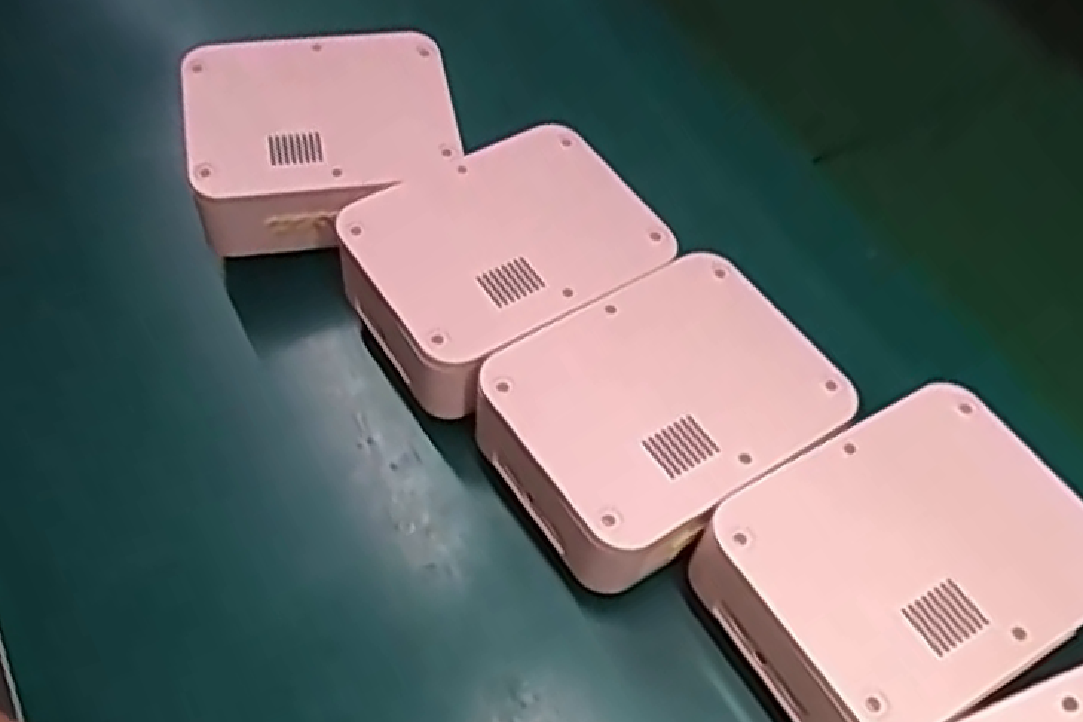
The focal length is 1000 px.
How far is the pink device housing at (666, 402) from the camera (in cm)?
41.7
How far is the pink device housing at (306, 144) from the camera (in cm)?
49.3
